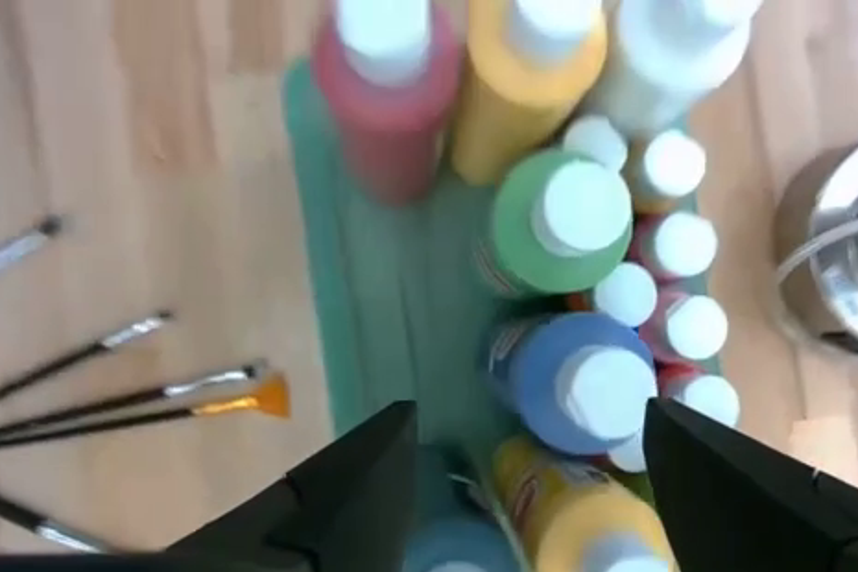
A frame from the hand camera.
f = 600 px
Prompt: What's the depth to the blue bottle? Round it. Answer in a sentence.
Response: That's 18 cm.

